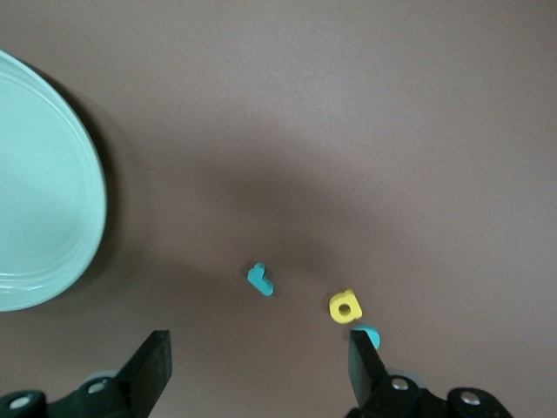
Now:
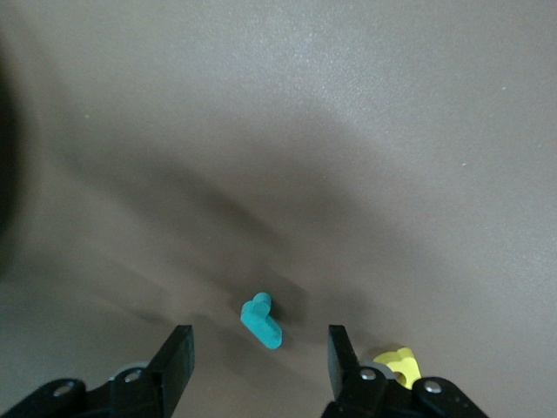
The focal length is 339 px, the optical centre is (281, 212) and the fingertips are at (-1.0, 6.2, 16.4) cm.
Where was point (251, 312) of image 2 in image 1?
[253, 275]
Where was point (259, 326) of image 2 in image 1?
[258, 282]
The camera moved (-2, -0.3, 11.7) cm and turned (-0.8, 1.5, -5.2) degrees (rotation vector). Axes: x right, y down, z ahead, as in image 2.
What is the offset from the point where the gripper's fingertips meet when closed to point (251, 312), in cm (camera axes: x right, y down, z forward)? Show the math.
Same point in image 1: (253, 275)
Lens distortion: small
Without the rotation = (253, 275) rotated by (0.8, -1.5, 5.2) degrees = (239, 267)
Parallax in y = 267 - 312 = -45 px
Pixels from centre = 267 - 212 = 55 px
Depth = (focal length * move down - pixels from centre * move ahead) / parallax = (339 * (-0.3) - 55 * 11.7) / (-45) = (-101.7 - 643.5) / (-45) = -745.2 / (-45) = 16.6 cm
Right of the camera = (x - centre x) * depth / focal length = (251 - 281) * 16.6 / 339 = -1.5 cm
Down from the camera = (y - centre y) * depth / focal length = (312 - 212) * 16.6 / 339 = 4.9 cm
From the fingertips = (right, down, depth) - fingertips = (-1.5, 4.9, 16.6) - (-1.0, 6.2, 16.4) = (-0.5, -1.3, 0.2) cm
Between the fingers? maybe
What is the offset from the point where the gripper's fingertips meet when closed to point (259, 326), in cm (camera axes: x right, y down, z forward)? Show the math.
Same point in image 1: (258, 282)
Lens distortion: small
Without the rotation = (258, 282) rotated by (0.8, -1.5, 5.2) degrees = (243, 274)
Parallax in y = 274 - 326 = -52 px
Pixels from centre = 274 - 212 = 62 px
Depth = (focal length * move down - pixels from centre * move ahead) / parallax = (339 * (-0.3) - 62 * 11.7) / (-52) = (-101.7 - 725.4) / (-52) = -827.1 / (-52) = 15.9 cm
Right of the camera = (x - centre x) * depth / focal length = (259 - 281) * 15.9 / 339 = -1.0 cm
Down from the camera = (y - centre y) * depth / focal length = (326 - 212) * 15.9 / 339 = 5.3 cm
From the fingertips = (right, down, depth) - fingertips = (-1.0, 5.3, 15.9) - (-1.0, 6.2, 16.4) = (0.0, -0.9, -0.5) cm
Between the fingers? yes
